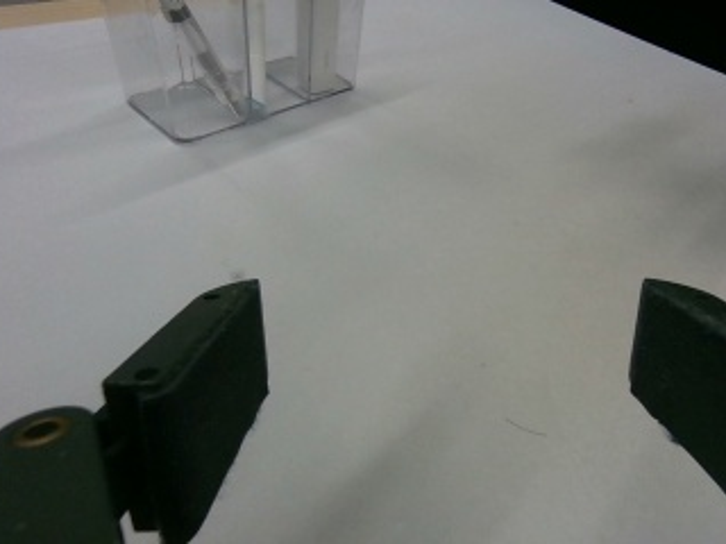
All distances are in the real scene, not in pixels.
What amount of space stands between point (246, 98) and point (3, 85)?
13.3 centimetres

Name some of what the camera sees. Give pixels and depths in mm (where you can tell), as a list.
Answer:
- pen (200,51): 235 mm
- clear holder (237,69)

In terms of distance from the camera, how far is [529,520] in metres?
0.143

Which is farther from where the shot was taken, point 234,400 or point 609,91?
point 609,91

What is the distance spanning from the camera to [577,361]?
187 mm

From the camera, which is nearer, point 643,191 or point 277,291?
point 277,291

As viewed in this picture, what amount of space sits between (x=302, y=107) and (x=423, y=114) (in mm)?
76

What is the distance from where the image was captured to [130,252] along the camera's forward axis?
20.6 cm

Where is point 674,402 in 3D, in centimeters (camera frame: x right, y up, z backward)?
(5.5, -2.3, -8.2)

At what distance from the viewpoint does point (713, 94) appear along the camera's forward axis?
405 mm

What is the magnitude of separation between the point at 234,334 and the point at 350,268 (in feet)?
0.427

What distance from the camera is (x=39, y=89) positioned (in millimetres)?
287

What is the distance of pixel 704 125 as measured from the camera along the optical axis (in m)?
0.355

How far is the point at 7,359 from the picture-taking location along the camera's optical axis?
0.168 m

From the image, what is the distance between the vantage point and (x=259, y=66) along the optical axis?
0.262 meters

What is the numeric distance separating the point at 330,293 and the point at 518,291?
0.269 feet

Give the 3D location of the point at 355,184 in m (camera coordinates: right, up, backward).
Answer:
(-0.004, 0.045, -0.254)

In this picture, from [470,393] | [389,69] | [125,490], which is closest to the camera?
[125,490]
